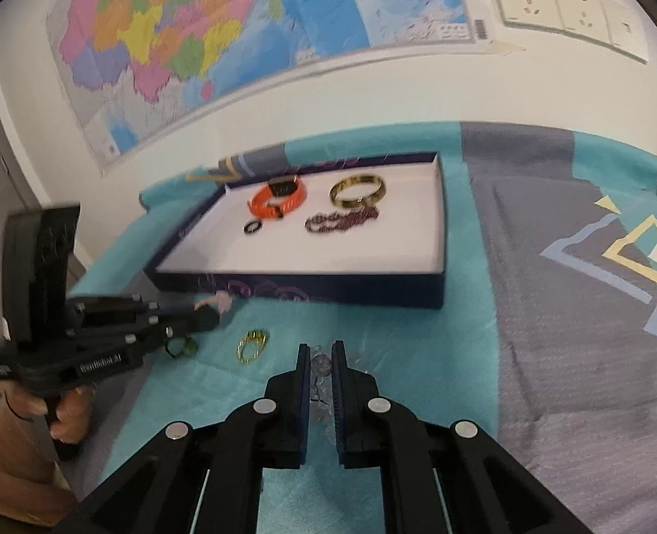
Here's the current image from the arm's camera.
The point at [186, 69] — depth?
Depth: 13.8 inches.
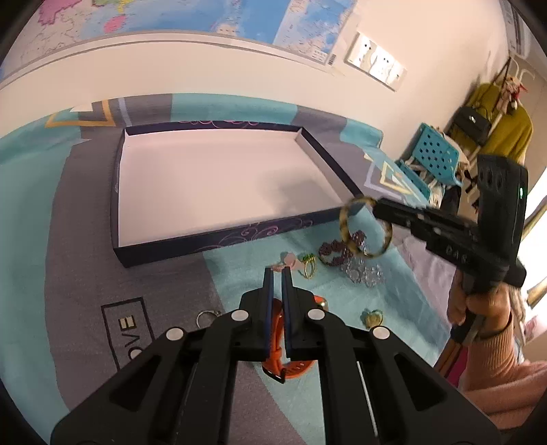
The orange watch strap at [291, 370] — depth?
Depth: 5.1 inches.
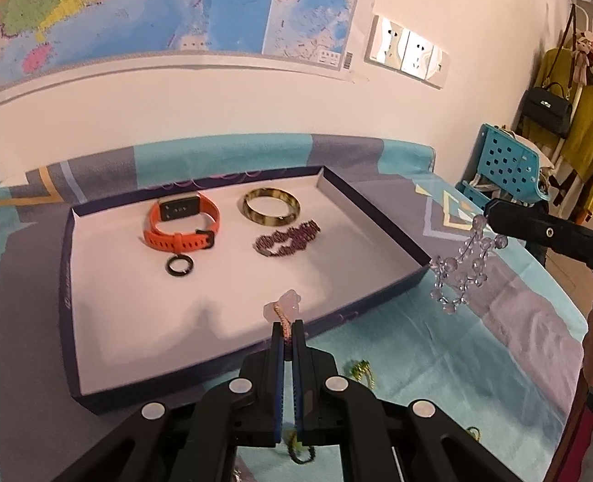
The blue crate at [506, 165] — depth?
Depth: 26.5 inches.
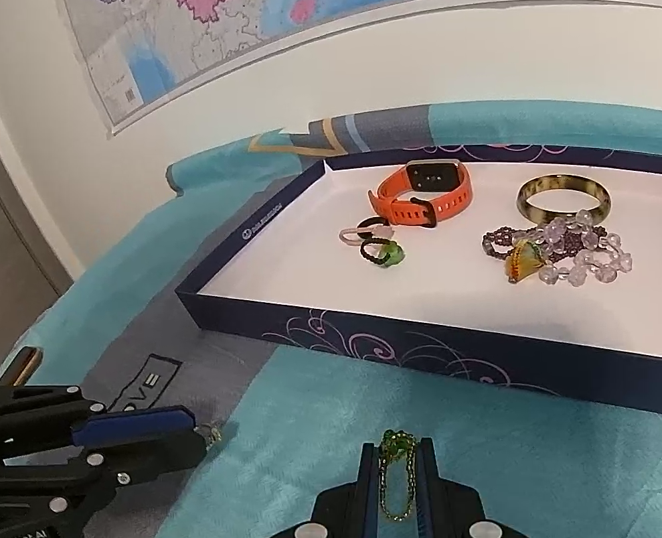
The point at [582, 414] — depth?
Depth: 4.9 inches.
